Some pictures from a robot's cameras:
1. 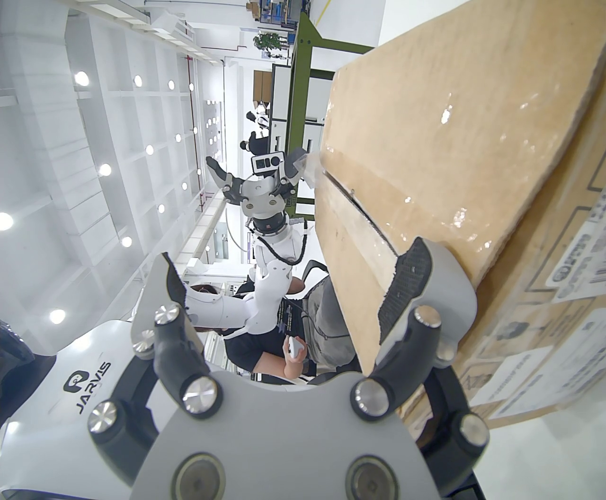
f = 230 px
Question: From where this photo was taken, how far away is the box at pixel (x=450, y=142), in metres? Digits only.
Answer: 0.085

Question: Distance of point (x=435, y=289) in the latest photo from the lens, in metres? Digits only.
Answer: 0.073

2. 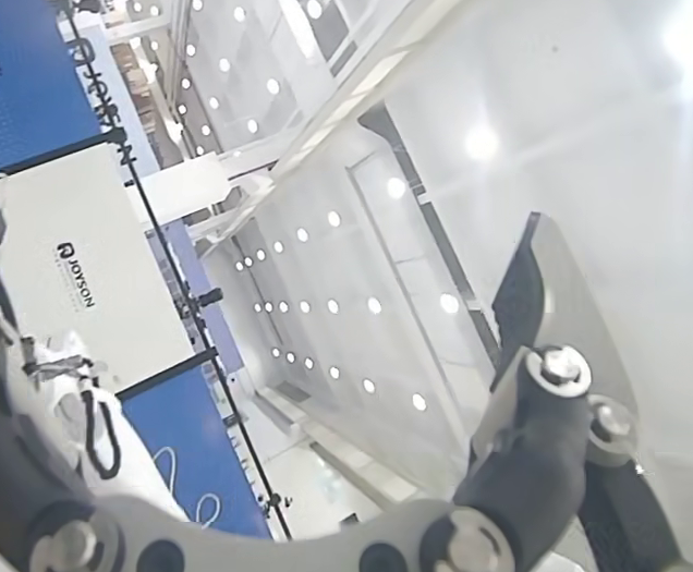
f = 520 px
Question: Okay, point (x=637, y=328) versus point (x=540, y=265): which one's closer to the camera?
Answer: point (x=540, y=265)

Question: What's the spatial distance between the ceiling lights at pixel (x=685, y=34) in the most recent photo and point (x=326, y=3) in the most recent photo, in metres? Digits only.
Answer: 3.670

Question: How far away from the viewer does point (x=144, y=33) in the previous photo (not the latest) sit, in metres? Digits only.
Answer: 4.768

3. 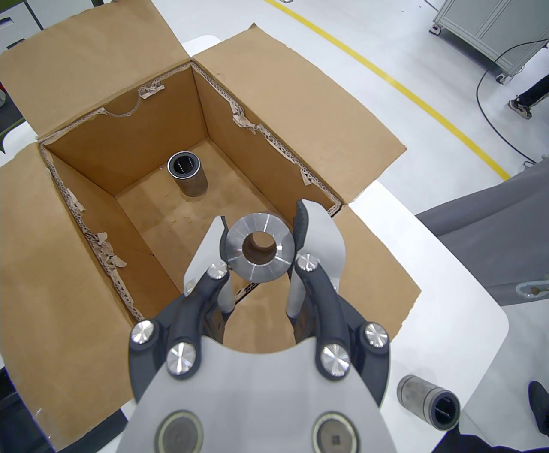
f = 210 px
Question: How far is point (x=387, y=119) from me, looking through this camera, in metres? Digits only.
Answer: 1.373

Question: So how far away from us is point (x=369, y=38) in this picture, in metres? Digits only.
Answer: 1.743

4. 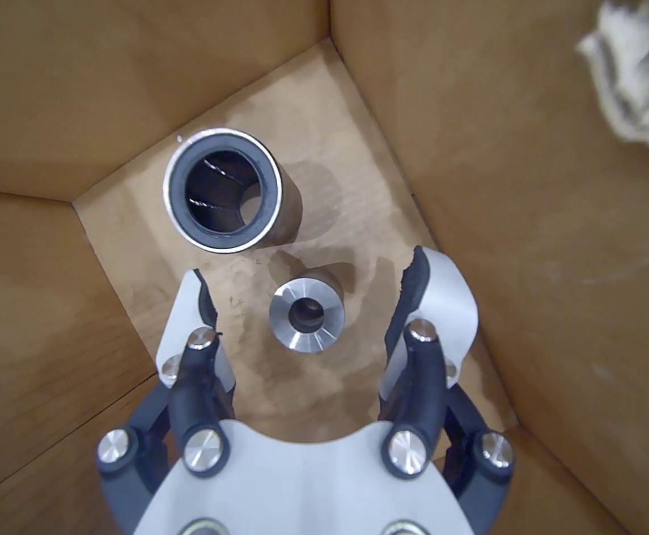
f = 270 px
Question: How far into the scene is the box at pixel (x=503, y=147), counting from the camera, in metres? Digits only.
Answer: 0.078

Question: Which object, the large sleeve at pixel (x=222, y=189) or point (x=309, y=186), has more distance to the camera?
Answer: point (x=309, y=186)

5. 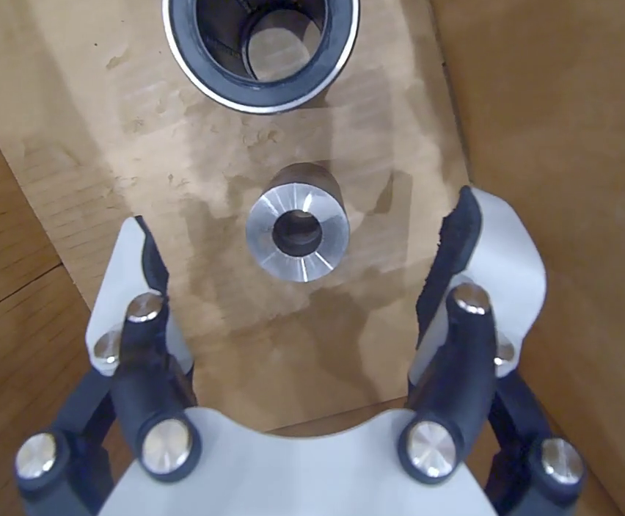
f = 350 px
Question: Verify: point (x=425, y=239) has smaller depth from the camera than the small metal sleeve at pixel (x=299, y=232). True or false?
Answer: False

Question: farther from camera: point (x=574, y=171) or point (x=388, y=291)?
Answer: point (x=388, y=291)

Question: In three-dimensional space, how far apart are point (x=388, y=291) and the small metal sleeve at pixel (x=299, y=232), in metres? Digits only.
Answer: 0.077

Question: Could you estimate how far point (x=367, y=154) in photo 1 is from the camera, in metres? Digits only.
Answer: 0.166

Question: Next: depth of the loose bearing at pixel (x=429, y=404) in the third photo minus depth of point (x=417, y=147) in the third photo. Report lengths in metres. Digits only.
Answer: -1.066

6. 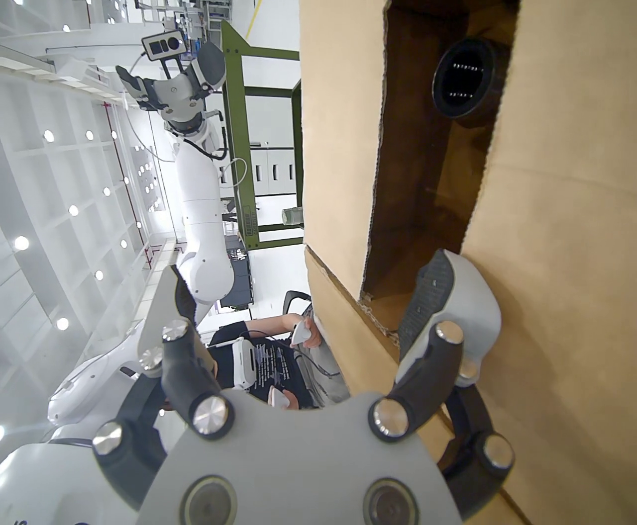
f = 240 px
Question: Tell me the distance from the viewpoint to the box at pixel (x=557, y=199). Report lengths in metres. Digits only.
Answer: 0.057

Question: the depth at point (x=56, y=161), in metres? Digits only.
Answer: 4.326

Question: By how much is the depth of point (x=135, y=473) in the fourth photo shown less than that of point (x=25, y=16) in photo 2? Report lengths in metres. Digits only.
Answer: 2.540

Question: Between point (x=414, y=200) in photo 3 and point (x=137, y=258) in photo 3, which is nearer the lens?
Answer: point (x=137, y=258) in photo 3

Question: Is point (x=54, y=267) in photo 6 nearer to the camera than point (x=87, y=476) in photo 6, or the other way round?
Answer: point (x=87, y=476) in photo 6

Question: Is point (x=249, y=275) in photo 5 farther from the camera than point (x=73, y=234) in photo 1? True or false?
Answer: False

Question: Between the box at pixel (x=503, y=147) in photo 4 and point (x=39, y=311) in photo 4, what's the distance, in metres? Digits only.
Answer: 0.225

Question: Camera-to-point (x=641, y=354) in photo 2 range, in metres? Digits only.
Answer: 5.671

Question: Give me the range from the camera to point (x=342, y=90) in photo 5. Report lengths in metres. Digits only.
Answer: 0.150

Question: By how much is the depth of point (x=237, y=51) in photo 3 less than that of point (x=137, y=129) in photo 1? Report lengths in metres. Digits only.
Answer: 4.581

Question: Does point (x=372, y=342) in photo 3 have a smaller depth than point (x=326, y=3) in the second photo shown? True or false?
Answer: True

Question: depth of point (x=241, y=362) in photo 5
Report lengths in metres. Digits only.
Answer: 0.210

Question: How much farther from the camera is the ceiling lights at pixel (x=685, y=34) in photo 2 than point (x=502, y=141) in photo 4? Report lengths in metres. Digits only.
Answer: 4.236

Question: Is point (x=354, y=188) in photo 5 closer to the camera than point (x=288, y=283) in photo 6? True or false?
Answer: True

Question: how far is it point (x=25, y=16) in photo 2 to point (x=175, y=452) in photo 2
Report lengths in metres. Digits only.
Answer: 2.627

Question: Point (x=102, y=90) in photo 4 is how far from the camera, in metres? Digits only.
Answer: 0.119

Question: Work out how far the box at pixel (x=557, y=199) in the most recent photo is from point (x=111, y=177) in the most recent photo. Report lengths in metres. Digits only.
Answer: 7.853

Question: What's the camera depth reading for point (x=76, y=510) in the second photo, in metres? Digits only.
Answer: 0.068

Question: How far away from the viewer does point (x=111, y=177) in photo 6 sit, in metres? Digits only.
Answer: 5.805

